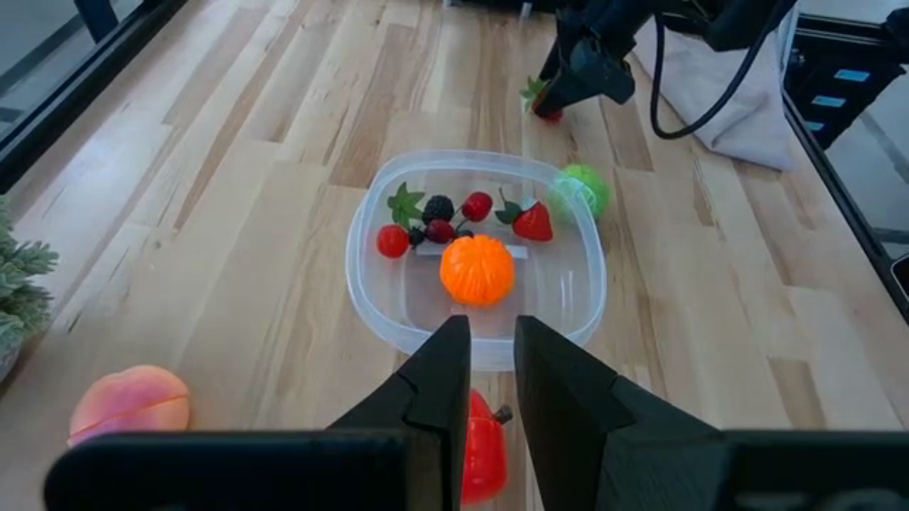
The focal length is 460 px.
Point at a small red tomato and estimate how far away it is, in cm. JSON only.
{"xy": [392, 242], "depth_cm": 34.3}
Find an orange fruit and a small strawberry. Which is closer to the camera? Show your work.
Orange fruit: at (477, 263), depth ≈ 31.0 cm
Small strawberry: at (529, 222), depth ≈ 35.6 cm
Compare the depths: 31.0 < 35.6
Closer: orange fruit
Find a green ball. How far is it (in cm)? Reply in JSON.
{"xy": [578, 182], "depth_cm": 37.2}
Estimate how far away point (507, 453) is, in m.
0.278
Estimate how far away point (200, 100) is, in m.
0.444
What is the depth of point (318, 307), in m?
0.325
